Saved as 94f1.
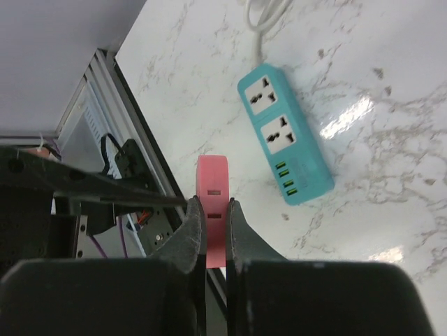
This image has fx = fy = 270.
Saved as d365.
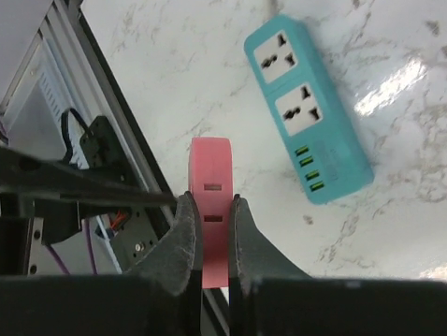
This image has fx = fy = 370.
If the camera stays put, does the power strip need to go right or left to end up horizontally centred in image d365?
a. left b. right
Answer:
a
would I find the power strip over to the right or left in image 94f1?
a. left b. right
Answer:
b
